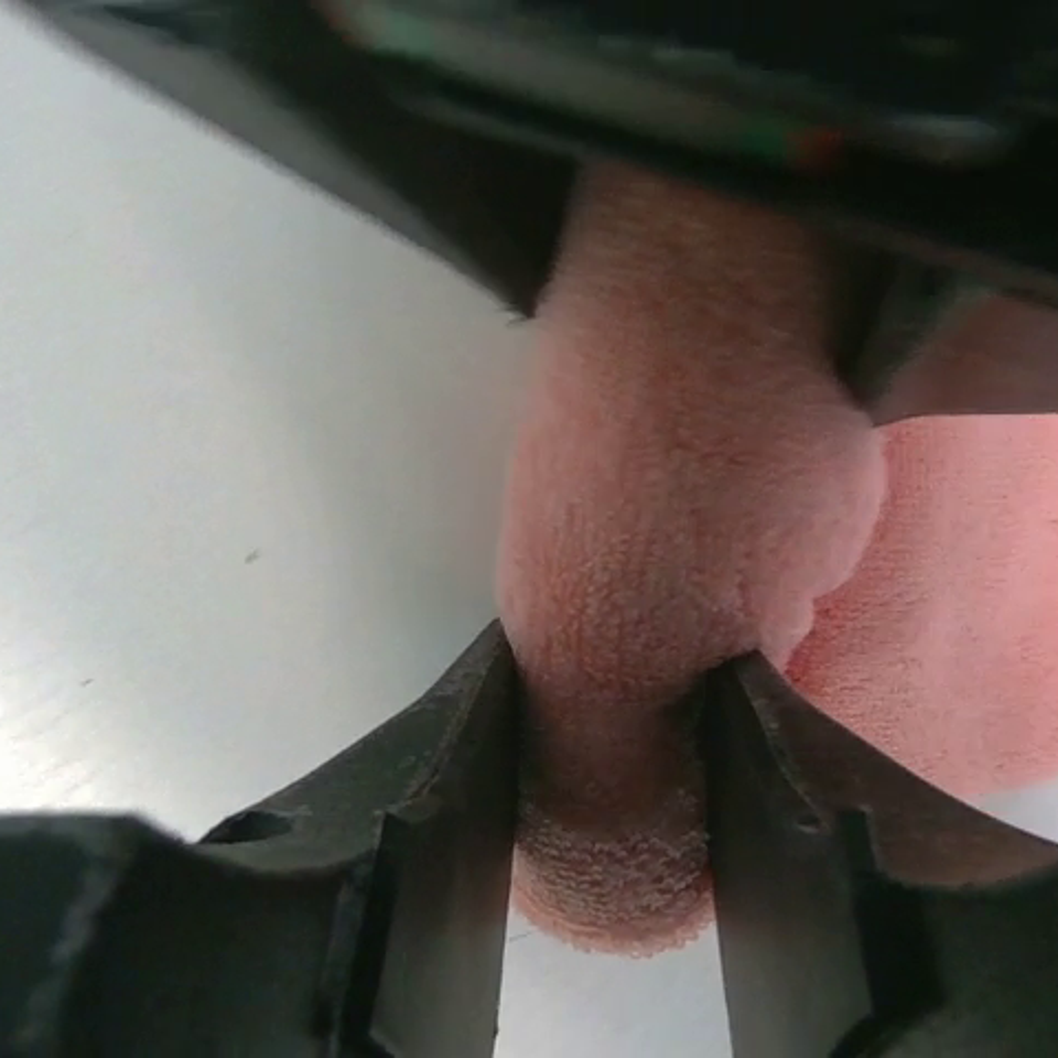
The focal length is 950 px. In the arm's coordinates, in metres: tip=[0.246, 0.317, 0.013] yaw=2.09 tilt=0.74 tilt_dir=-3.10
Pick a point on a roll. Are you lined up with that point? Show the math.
Roll: pixel (673, 530)
Spot straight below the gripper: (612, 637)
Offset right in the image ≈ -0.004 m
Offset up in the image ≈ 0.024 m
Image right, in the arm's axes = (cos(yaw), sin(yaw)) = (cos(2.09), sin(2.09)) = (-0.496, 0.868)
Image up, in the arm's axes = (-sin(yaw), cos(yaw)) = (-0.868, -0.496)
Move = offset right · image right + offset up · image up = -0.004 · (-0.496, 0.868) + 0.024 · (-0.868, -0.496) = (-0.019, -0.015) m
Target = tip + move = (0.246, 0.317) + (-0.019, -0.015) = (0.227, 0.302) m
Length of the move = √((-0.019)² + (-0.015)²) = 0.024 m
Lined up (within 0.02 m)? 0.024 ≥ 0.02, so no
